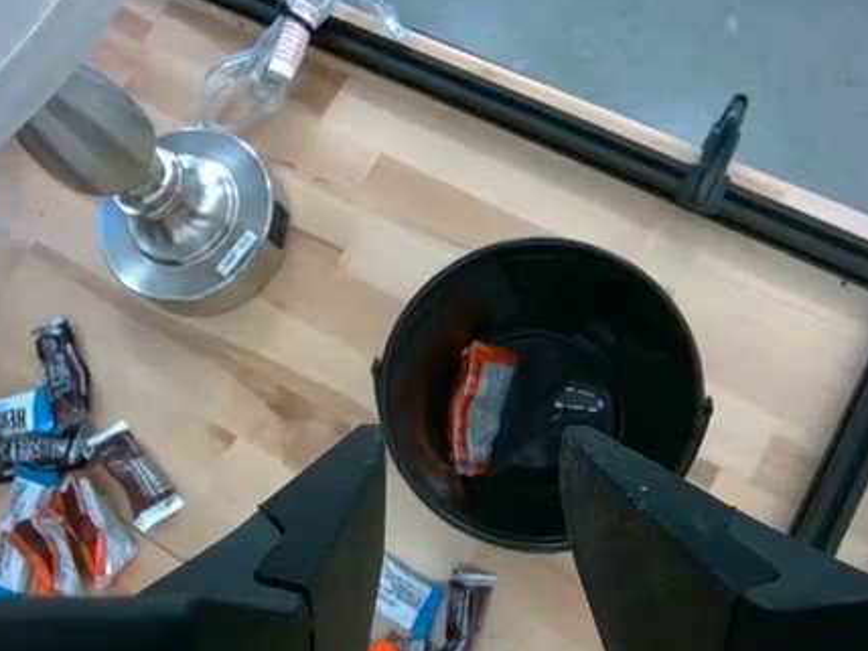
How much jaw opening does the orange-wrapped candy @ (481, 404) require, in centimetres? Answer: 3.2
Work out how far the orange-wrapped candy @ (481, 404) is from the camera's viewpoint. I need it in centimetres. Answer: 40.5
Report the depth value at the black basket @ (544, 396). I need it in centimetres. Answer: 41.5
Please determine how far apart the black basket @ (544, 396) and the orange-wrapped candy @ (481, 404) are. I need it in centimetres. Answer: 4.2
